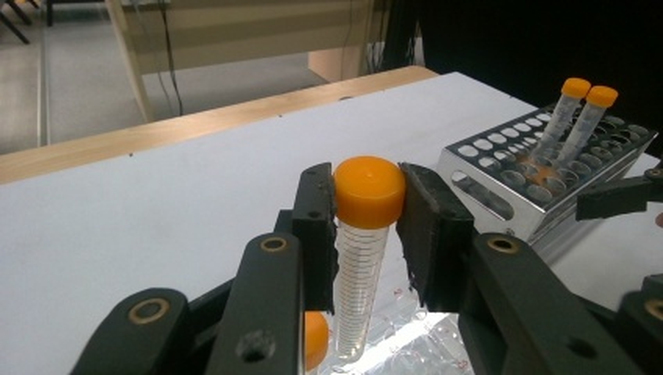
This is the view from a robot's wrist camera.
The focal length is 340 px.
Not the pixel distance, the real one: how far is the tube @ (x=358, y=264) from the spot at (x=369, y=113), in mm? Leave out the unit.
427

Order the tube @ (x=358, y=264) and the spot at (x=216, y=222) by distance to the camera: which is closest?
tube @ (x=358, y=264)

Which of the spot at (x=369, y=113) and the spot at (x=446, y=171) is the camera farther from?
spot at (x=369, y=113)

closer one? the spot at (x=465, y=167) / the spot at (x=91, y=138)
spot at (x=465, y=167)

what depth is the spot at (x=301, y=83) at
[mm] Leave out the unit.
2209

